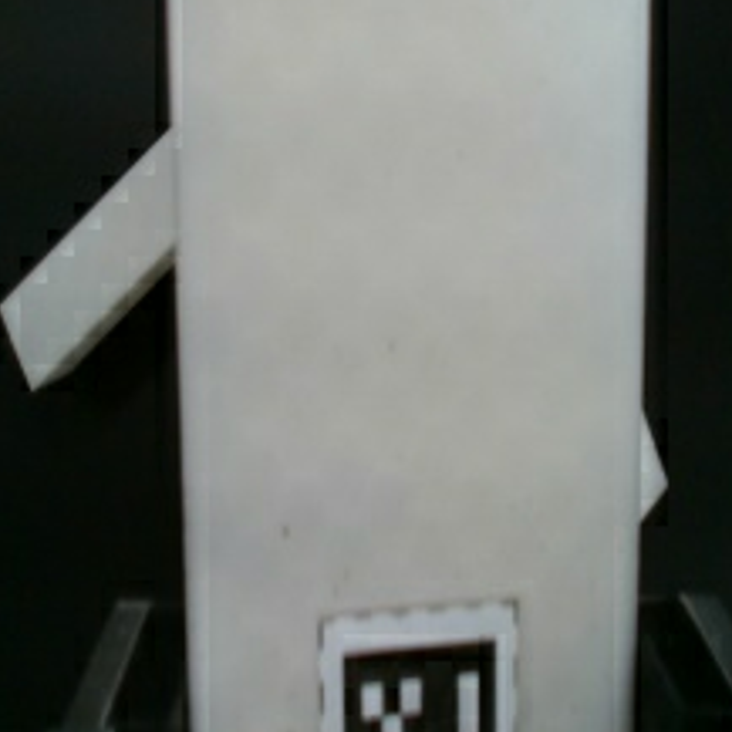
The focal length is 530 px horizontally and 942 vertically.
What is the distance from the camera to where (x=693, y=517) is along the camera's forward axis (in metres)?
0.248

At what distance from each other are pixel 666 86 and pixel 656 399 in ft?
0.259

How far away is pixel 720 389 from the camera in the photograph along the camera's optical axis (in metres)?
0.244

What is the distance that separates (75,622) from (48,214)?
0.098 metres

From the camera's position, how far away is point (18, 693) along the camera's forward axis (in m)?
0.234

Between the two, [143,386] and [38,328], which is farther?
[143,386]

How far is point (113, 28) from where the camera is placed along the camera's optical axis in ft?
0.715

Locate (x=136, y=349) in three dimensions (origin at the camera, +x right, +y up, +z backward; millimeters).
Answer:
(-97, 4, -227)

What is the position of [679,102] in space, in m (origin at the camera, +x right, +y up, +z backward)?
(0.139, 0.066, -0.234)

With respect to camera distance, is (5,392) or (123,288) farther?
(5,392)

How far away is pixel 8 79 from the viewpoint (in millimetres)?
217

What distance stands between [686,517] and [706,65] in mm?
116

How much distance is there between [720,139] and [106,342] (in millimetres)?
273

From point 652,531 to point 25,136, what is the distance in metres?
0.289

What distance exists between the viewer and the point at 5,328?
0.731 ft

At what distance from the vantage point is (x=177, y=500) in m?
0.233

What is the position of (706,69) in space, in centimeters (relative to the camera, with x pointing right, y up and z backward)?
(15.2, 7.4, -23.4)

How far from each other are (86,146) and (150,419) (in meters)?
0.068

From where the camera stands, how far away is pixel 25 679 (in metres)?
0.234

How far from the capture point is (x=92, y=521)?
0.758 feet

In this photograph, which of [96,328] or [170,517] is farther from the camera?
[170,517]
